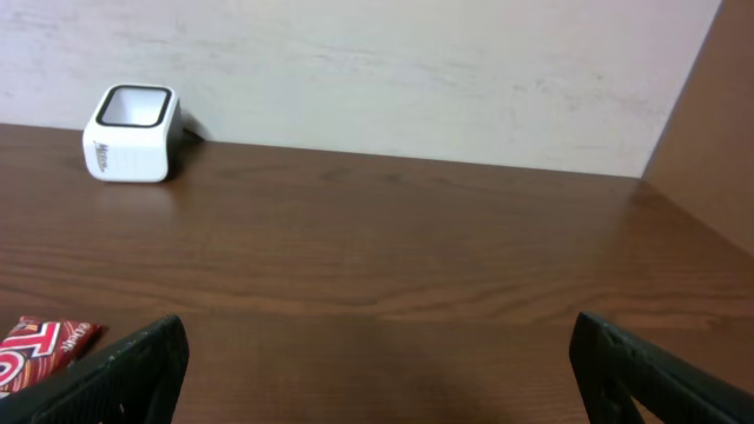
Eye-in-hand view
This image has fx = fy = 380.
Should you shift left or right to be lined up with the red packet? -> left
The gripper needs to line up with the white barcode scanner; what side-to-side move does that take? Measure in cm. -> left: 27.0 centimeters
How far away does the white barcode scanner sit from the point where this was shot? Measure in cm. -> roughly 42.5 centimeters
Determine the axial distance between the fingertips and the red packet. Measure in cm. -> roughly 11.0 centimeters
